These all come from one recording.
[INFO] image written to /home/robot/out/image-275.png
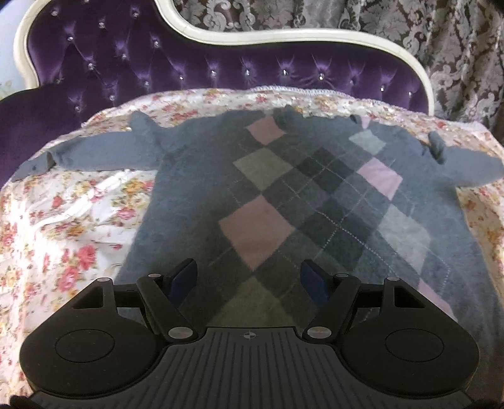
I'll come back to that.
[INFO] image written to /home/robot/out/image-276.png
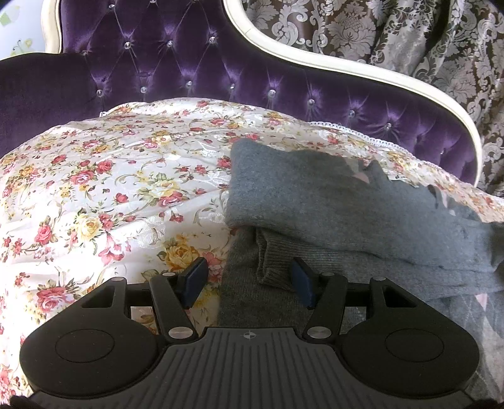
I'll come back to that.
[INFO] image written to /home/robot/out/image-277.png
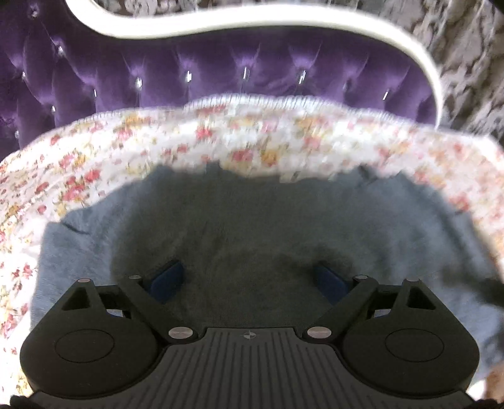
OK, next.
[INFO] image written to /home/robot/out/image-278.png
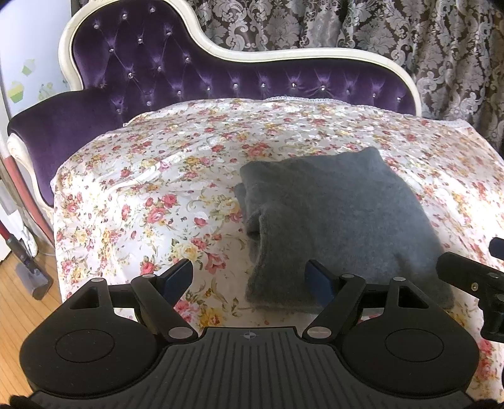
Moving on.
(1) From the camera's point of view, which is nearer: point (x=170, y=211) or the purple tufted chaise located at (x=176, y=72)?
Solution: It looks like point (x=170, y=211) is nearer.
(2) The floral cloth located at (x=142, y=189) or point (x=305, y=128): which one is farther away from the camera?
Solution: That would be point (x=305, y=128).
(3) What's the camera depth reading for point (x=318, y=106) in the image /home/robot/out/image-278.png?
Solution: It's roughly 58.6 cm from the lens.
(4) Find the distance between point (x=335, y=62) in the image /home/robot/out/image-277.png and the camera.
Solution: Around 32.1 cm.
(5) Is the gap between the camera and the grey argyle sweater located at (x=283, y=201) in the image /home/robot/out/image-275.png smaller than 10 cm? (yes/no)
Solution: no
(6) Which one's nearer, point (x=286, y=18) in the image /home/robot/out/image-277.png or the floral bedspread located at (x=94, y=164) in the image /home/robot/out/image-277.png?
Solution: The floral bedspread located at (x=94, y=164) in the image /home/robot/out/image-277.png sits closer.
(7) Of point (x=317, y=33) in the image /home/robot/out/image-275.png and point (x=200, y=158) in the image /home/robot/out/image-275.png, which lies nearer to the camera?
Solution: It looks like point (x=200, y=158) in the image /home/robot/out/image-275.png is nearer.
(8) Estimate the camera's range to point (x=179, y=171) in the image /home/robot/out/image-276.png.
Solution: Roughly 22.7 cm.
